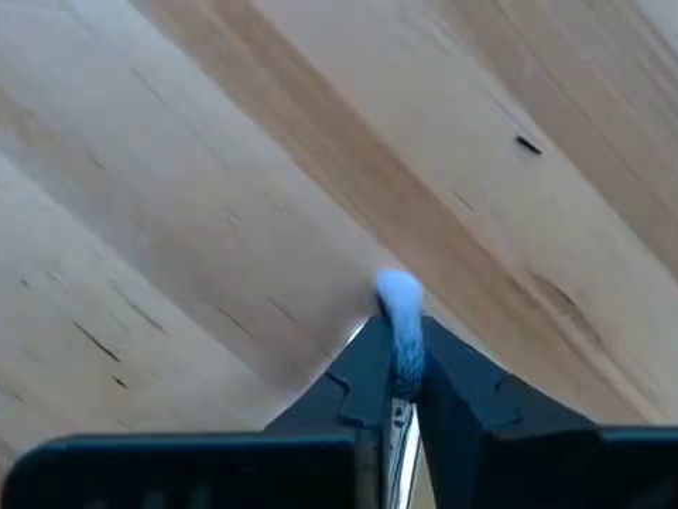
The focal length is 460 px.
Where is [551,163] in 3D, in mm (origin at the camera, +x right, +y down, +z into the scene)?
(43, -18, 91)

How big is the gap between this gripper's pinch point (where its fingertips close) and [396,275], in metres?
0.02

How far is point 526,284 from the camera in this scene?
97 millimetres

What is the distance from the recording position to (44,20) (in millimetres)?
86

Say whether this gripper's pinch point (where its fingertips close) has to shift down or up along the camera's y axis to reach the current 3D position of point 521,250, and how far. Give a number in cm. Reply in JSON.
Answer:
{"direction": "up", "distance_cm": 1.9}

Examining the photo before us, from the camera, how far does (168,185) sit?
3.66 inches

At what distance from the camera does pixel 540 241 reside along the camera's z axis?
95 millimetres

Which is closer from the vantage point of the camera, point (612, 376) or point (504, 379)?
point (504, 379)

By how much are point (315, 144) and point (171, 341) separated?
5.2cm

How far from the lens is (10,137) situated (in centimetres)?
9.1

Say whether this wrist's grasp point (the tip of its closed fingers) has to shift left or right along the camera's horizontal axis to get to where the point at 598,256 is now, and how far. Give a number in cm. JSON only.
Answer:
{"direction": "right", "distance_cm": 3.9}

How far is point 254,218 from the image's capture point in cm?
9.4

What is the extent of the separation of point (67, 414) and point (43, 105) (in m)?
0.07

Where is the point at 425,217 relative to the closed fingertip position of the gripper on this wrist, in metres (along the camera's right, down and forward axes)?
(0.001, -0.026, -0.015)

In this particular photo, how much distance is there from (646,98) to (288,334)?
0.09 m

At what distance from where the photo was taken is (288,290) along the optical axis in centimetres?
9.8

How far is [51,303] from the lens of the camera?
99 mm

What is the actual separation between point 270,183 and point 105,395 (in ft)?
0.20

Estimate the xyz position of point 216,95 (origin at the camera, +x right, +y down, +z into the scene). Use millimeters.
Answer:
(-23, -30, 89)

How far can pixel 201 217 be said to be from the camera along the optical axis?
94 mm

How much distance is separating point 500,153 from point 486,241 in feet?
0.06

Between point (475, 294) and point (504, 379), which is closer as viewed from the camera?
point (504, 379)

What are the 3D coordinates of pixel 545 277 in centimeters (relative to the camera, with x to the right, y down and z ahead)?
(4.4, 0.5, 9.6)

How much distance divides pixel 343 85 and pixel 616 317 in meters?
0.08
